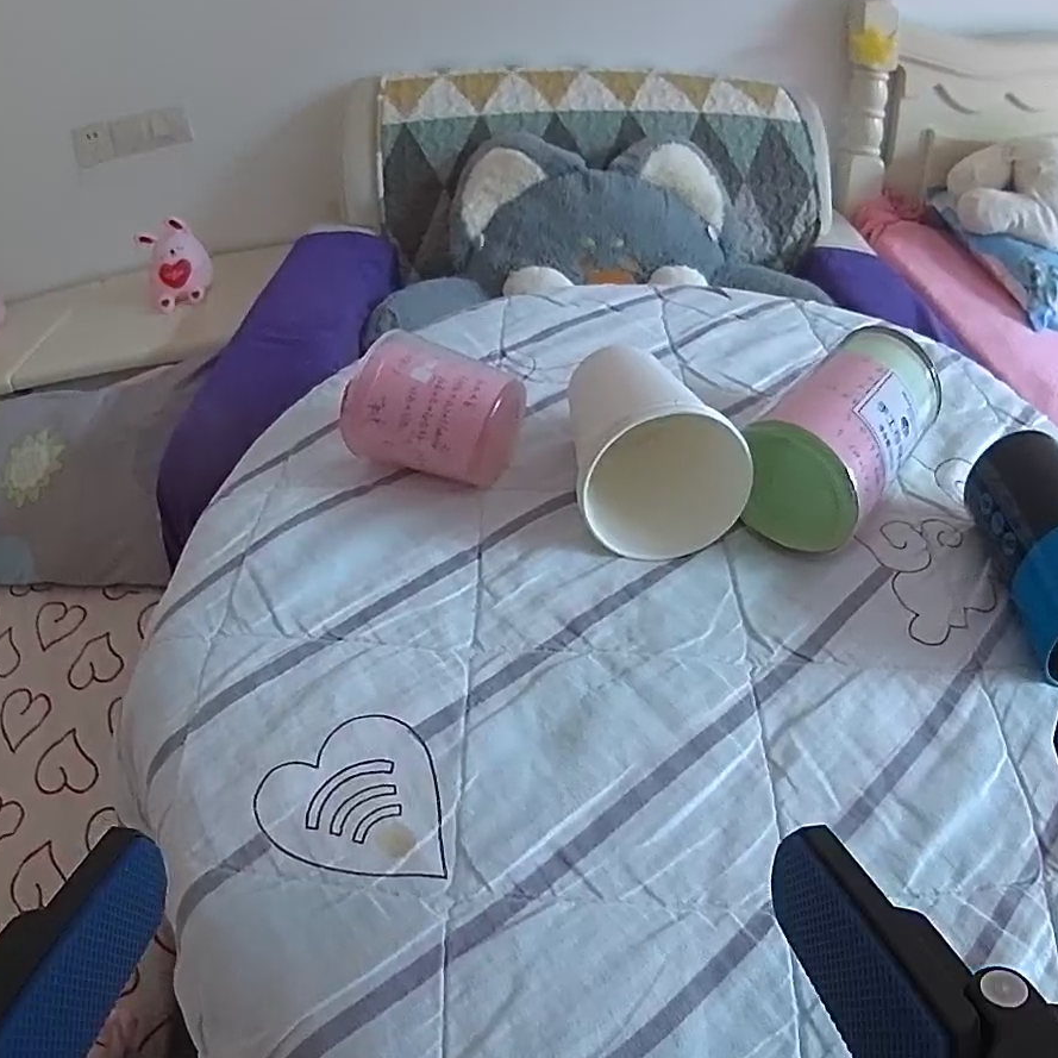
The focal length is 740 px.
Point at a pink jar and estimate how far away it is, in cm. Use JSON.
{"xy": [423, 406], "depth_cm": 31.5}
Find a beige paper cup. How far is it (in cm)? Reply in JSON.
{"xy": [661, 464], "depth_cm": 28.8}
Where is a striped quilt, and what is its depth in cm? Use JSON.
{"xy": [469, 782], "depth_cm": 24.3}
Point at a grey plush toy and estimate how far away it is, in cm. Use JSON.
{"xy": [536, 223], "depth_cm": 85.4}
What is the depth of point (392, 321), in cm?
84.6
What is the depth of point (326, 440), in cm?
37.8
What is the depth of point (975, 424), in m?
0.360
